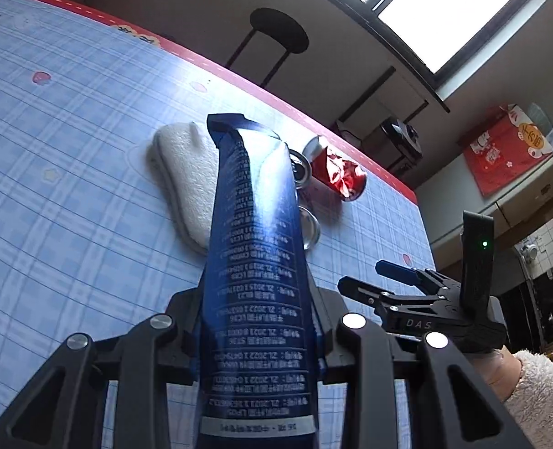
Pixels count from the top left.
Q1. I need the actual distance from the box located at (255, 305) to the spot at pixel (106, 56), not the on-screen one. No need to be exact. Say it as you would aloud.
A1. thirty-nine centimetres

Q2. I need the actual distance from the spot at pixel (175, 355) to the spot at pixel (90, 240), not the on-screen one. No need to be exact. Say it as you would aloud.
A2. seventeen centimetres

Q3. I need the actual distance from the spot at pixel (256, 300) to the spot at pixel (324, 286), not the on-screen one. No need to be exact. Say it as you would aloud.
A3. twenty-five centimetres

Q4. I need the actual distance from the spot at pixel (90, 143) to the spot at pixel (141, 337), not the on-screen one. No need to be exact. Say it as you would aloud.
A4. twenty-three centimetres

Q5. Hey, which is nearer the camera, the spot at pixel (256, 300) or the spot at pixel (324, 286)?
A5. the spot at pixel (256, 300)

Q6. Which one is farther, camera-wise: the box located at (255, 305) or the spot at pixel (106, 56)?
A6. the spot at pixel (106, 56)

